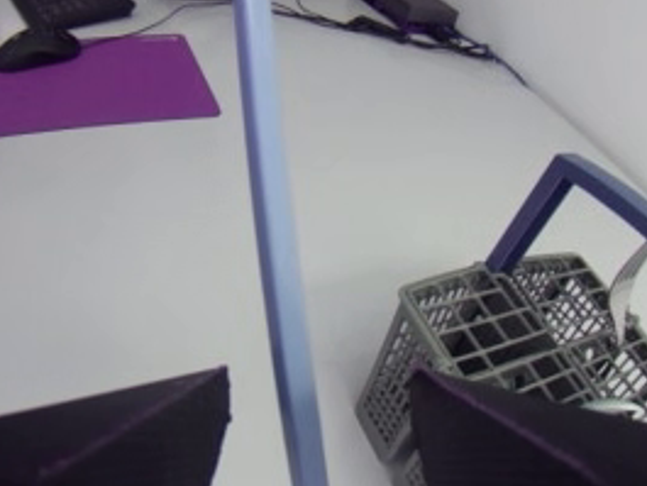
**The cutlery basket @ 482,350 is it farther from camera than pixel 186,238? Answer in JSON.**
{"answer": false}

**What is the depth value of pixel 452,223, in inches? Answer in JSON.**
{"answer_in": 21.8}

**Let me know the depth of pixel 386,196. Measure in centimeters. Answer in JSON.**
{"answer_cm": 56.5}

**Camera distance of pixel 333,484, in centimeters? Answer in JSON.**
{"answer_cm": 32.4}

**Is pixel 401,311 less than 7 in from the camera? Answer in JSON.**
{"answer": false}

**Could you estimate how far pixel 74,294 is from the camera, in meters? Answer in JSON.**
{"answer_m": 0.392}

